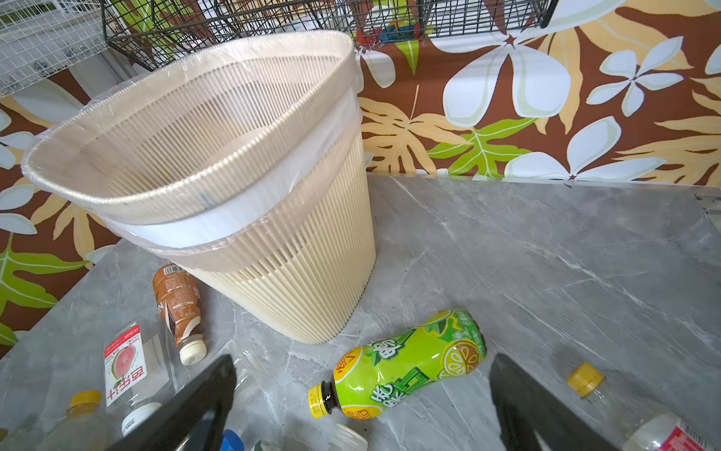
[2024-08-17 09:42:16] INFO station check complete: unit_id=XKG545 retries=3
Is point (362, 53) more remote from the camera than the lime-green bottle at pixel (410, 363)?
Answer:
yes
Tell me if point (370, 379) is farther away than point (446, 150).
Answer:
no
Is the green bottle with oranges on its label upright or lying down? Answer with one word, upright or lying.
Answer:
Lying
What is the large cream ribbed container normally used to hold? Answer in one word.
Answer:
Trash
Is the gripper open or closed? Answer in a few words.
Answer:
It is open.
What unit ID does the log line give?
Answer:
The unit ID in the log line is XKG545.
